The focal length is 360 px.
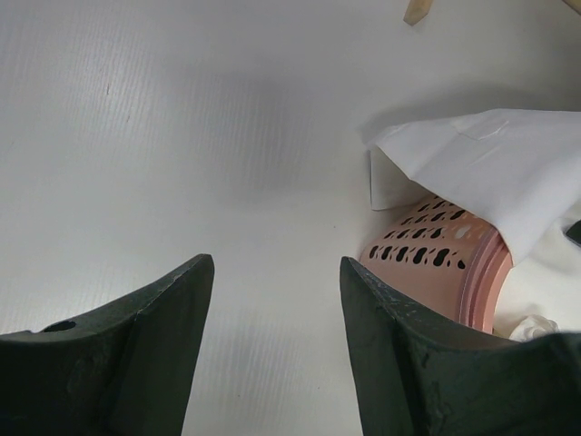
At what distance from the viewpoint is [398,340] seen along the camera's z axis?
0.071 metres

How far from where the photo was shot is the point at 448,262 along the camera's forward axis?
8.24 inches

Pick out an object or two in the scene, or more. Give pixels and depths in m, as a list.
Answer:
- container (436, 263): 0.219 m

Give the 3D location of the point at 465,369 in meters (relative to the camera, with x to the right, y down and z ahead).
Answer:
(0.023, 0.019, 0.046)

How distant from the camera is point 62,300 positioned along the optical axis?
0.269m

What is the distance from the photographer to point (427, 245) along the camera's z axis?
241 mm

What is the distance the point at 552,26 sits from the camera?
1.340ft

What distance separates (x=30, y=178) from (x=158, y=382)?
245 millimetres

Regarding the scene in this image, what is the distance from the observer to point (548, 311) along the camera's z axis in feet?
0.638

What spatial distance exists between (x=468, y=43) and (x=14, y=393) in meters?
0.452

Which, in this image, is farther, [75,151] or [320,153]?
[320,153]

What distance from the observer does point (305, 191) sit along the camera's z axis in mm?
324

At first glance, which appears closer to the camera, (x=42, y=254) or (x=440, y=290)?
(x=440, y=290)

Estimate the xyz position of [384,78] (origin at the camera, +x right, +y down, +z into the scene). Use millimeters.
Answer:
(93, -139, 346)

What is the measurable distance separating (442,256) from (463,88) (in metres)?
0.243

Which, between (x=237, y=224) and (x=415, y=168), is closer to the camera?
(x=415, y=168)

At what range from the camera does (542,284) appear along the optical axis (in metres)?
0.195

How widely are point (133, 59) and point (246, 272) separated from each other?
0.196 metres
